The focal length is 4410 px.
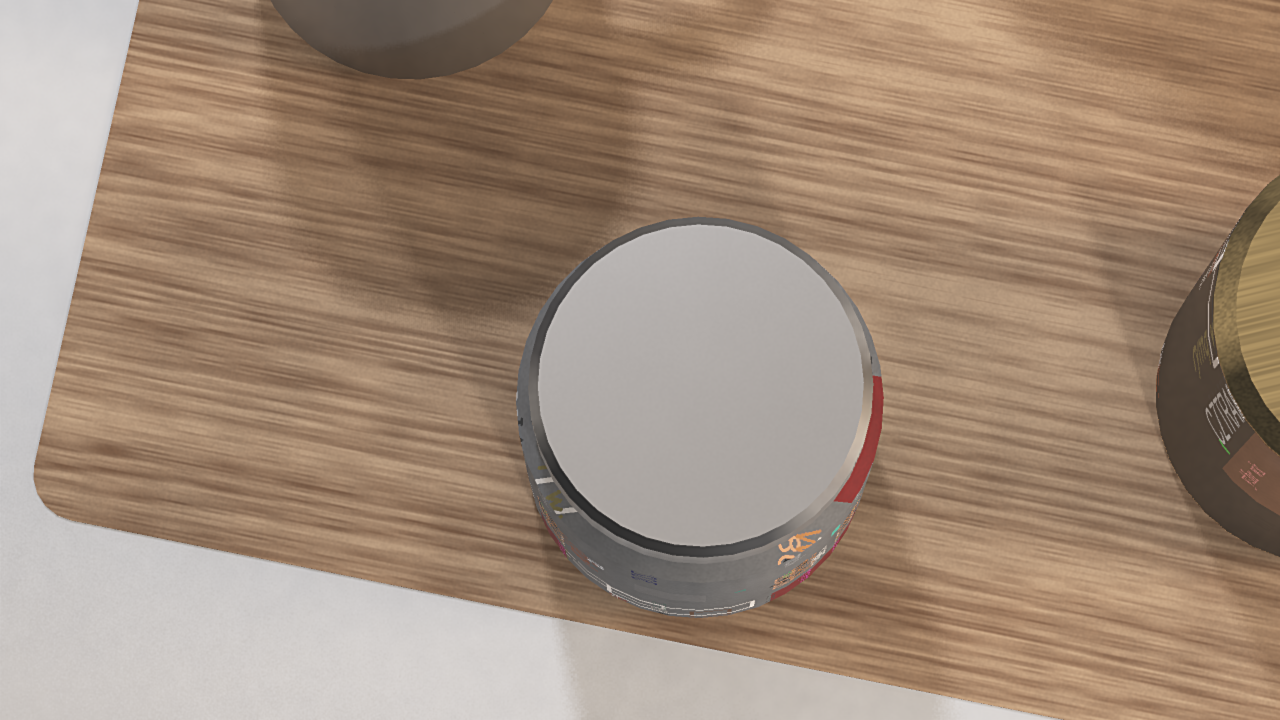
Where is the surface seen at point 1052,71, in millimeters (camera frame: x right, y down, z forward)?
(92, -64, 984)

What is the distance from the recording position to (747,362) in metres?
0.879

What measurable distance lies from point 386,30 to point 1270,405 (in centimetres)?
21.0

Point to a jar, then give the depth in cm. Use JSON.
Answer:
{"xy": [699, 416], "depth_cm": 87.7}

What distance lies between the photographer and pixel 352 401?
0.973 m

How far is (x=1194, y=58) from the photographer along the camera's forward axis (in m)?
0.985

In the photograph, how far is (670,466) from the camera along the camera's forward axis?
87.5 centimetres

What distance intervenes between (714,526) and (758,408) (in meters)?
0.025

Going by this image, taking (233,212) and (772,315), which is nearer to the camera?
(772,315)

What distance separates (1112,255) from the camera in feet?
3.207

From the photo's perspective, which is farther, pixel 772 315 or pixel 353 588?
pixel 353 588

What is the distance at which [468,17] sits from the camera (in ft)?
3.085

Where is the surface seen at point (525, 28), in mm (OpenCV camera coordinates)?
(-25, -74, 981)

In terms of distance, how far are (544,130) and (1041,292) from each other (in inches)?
4.58

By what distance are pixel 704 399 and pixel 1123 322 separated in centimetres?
13.7

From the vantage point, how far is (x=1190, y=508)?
968 mm

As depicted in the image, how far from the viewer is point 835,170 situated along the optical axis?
0.981 metres
